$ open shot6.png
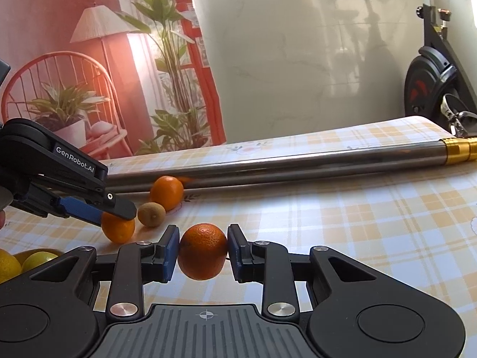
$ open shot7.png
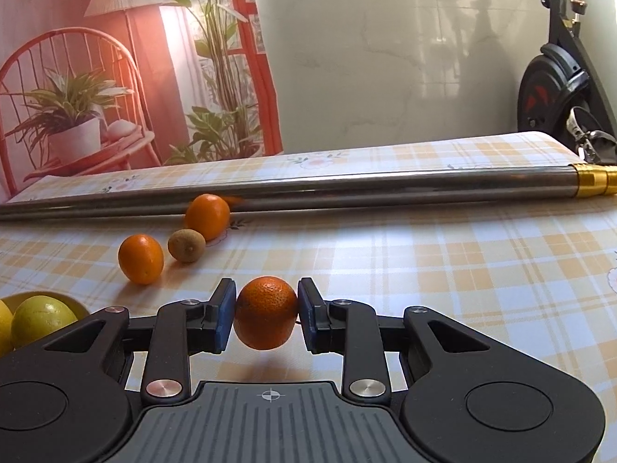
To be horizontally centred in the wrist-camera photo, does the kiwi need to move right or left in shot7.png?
Right.
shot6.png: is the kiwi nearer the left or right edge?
Left.
